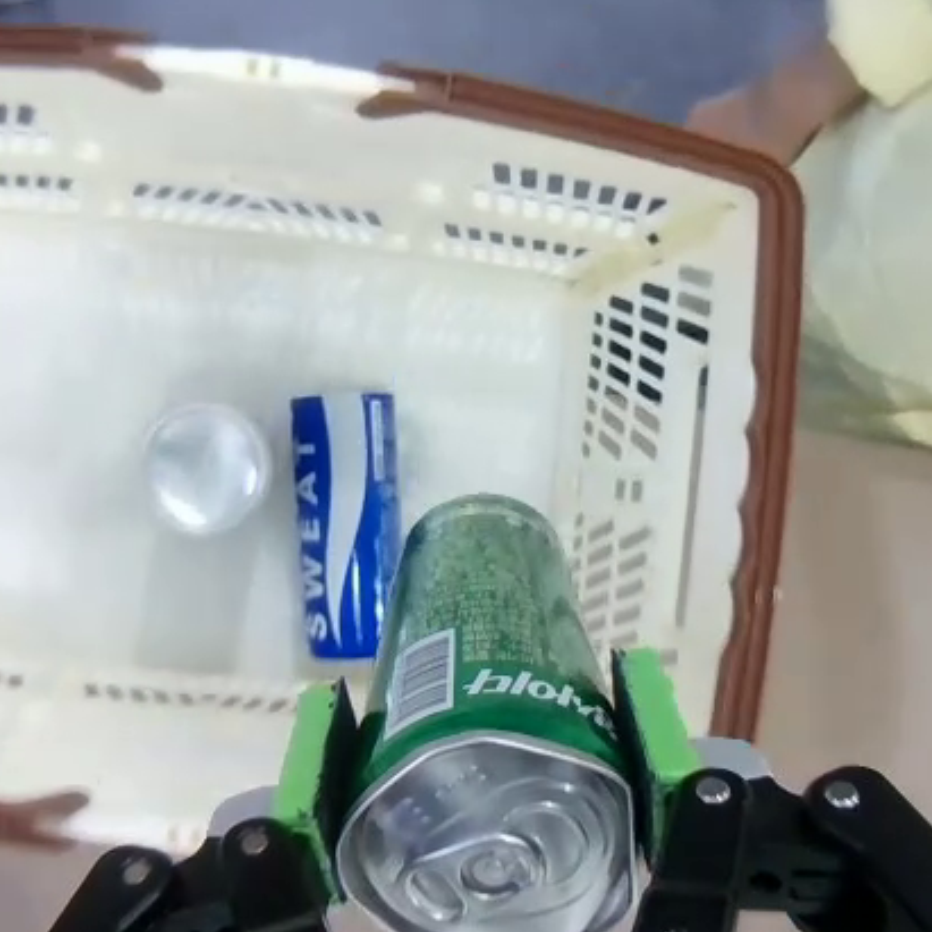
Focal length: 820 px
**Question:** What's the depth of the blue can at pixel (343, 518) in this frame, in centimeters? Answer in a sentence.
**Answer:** In camera coordinates, the blue can at pixel (343, 518) has a depth of 39.1 cm.

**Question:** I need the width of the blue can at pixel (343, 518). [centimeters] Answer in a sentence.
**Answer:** For the blue can at pixel (343, 518), the width is 4.8 cm.

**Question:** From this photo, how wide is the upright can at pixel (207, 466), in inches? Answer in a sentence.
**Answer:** To fit around the upright can at pixel (207, 466), the fingers should spread 2.5 in.

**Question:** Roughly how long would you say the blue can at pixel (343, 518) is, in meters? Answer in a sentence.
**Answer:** The estimated length of the blue can at pixel (343, 518) is 0.128 m.

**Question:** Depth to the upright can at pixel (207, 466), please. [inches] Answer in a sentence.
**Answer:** Seen from the camera, the upright can at pixel (207, 466) lies at a depth of 15.6 in.

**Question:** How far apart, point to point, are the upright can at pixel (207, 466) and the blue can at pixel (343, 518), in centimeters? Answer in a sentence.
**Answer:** The actual distance between the upright can at pixel (207, 466) and the blue can at pixel (343, 518) is close to 7.4 cm.

